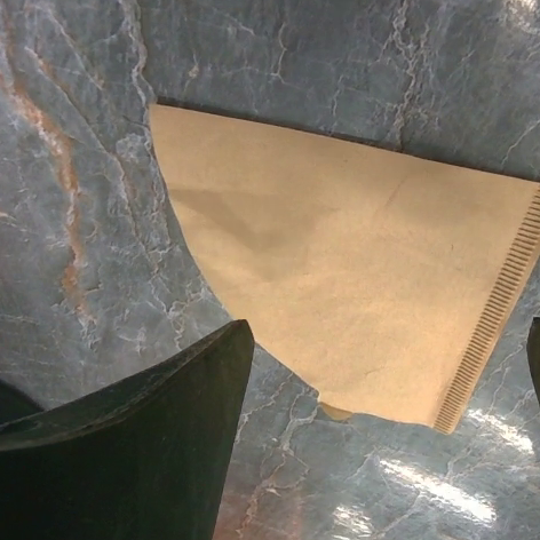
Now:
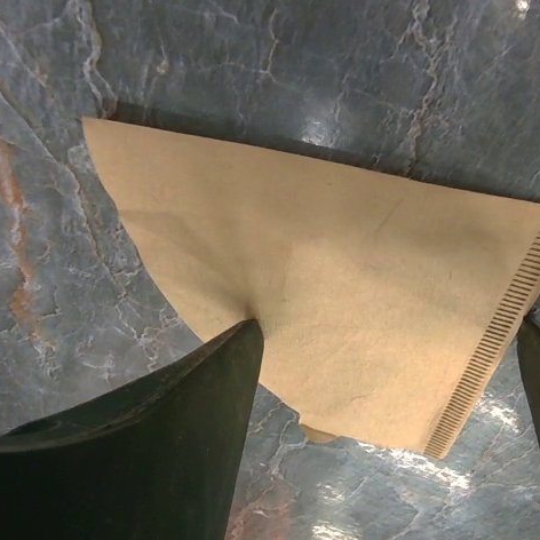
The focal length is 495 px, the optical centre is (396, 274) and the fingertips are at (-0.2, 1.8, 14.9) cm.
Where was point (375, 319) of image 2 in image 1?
[387, 290]
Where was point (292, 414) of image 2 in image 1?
[302, 389]
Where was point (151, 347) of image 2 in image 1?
[178, 320]
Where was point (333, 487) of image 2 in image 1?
[339, 465]
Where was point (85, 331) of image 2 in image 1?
[122, 305]
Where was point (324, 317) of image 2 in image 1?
[341, 289]
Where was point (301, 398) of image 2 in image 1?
[320, 375]
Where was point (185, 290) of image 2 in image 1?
[219, 263]
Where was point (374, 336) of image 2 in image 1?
[386, 308]
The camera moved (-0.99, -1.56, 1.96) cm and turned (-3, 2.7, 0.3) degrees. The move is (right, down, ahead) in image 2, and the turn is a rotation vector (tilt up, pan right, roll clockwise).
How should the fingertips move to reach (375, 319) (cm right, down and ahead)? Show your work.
In image 1: (387, 290)
Lens distortion: small
Without the rotation = (387, 290) rotated by (3, -2.7, -0.3) degrees = (364, 264)
Shift in y = 264 - 319 = -55 px
Pixels from centre = 264 - 274 = -10 px
Depth = (focal length * move down - pixels from centre * move ahead) / shift = (495 * (-1.56) - (-10) * 1.96) / (-55) = (-772.2 - (-19.6)) / (-55) = -752.6 / (-55) = 13.7 cm
Right of the camera = (x - centre x) * depth / focal length = (375 - 396) * 13.7 / 495 = -0.6 cm
Down from the camera = (y - centre y) * depth / focal length = (319 - 274) * 13.7 / 495 = 1.2 cm
From the fingertips = (right, down, depth) - fingertips = (-0.6, 1.2, 13.7) - (-0.2, 1.8, 14.9) = (-0.4, -0.6, -1.2) cm
If I closed now, would that point be between the fingertips? maybe
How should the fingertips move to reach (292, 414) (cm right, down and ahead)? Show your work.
In image 1: (302, 389)
Lens distortion: small
Without the rotation = (302, 389) rotated by (3, -2.7, -0.3) degrees = (279, 364)
Shift in y = 364 - 414 = -50 px
Pixels from centre = 364 - 274 = 90 px
Depth = (focal length * move down - pixels from centre * move ahead) / shift = (495 * (-1.56) - 90 * 1.96) / (-50) = (-772.2 - 176.4) / (-50) = -948.6 / (-50) = 19.0 cm
Right of the camera = (x - centre x) * depth / focal length = (292 - 396) * 19.0 / 495 = -4.0 cm
Down from the camera = (y - centre y) * depth / focal length = (414 - 274) * 19.0 / 495 = 5.4 cm
From the fingertips = (right, down, depth) - fingertips = (-4.0, 5.4, 19.0) - (-0.2, 1.8, 14.9) = (-3.8, 3.6, 4.1) cm
If I closed now, would that point be between the fingertips? no
